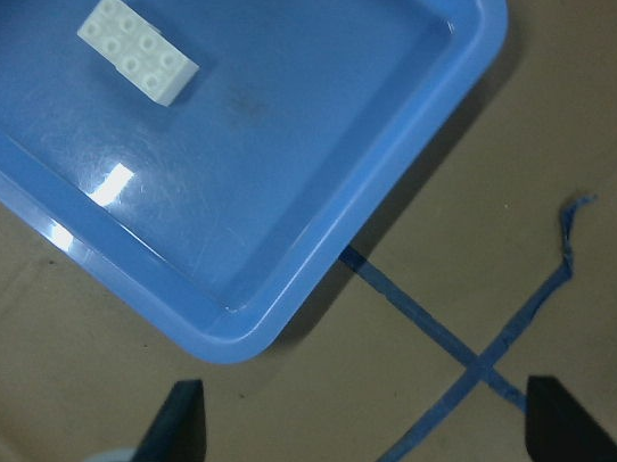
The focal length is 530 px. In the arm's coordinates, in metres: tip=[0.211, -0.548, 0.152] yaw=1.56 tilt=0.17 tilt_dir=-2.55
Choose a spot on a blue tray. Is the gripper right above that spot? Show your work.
Blue tray: at (339, 40)
Going straight down, the gripper lands at: (371, 310)
Error right in the image ≈ -0.015 m
Error up in the image ≈ 0.160 m
Image right, in the arm's axes = (cos(yaw), sin(yaw)) = (cos(1.56), sin(1.56)) = (0.011, 1.000)
Image up, in the arm's axes = (-sin(yaw), cos(yaw)) = (-1.000, 0.011)
Move = error right × image right + error up × image up = -0.015 × (0.011, 1.000) + 0.160 × (-1.000, 0.011) = (-0.160, -0.013) m
Target = tip + move = (0.211, -0.548) + (-0.160, -0.013) = (0.051, -0.561) m
Distance to move = √((-0.160)² + (-0.013)²) = 0.161 m
Lined up (within 0.02 m)? 0.161 ≥ 0.02, so no
